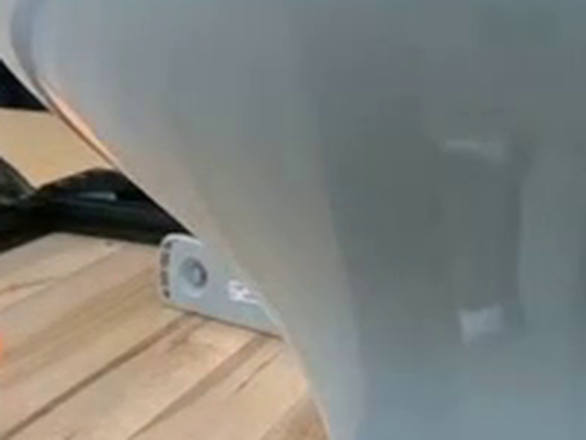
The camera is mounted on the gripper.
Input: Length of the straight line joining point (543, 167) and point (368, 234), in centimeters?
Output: 1.4 cm
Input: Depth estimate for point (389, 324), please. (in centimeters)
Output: 7.7 cm
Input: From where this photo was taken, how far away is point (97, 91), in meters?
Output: 0.073 m
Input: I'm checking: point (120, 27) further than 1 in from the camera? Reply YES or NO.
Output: YES
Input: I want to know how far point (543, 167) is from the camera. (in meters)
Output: 0.063 m
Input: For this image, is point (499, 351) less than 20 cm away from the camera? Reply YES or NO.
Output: YES
